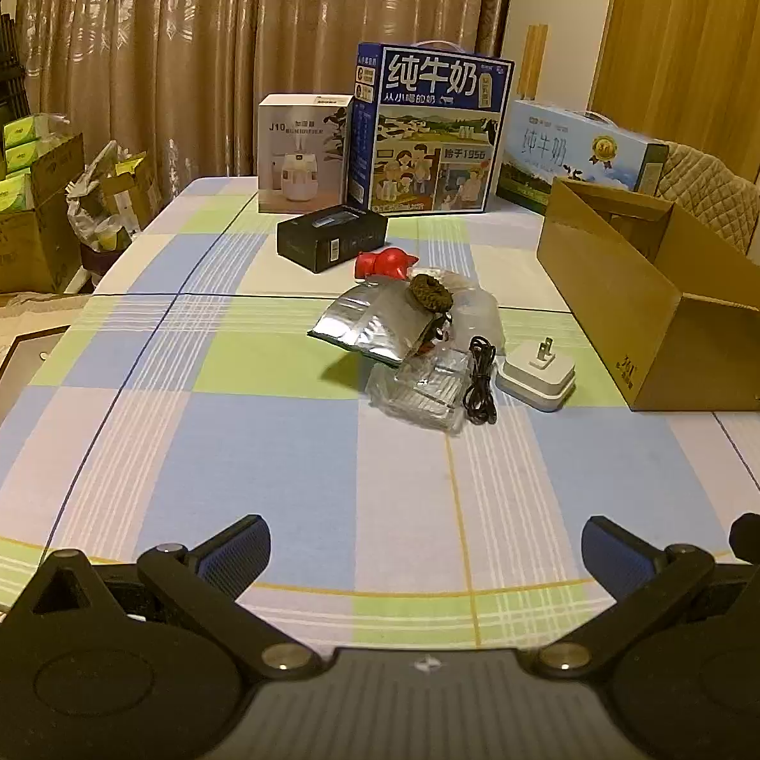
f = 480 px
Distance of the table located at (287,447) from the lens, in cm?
35.3 centimeters
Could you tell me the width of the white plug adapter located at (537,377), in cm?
7.1 centimeters
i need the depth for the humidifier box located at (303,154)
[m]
0.628 meters
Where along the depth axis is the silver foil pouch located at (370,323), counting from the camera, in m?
0.399 meters
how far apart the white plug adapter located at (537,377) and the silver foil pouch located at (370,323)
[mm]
153 millimeters
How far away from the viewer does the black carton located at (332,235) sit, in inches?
21.7 inches
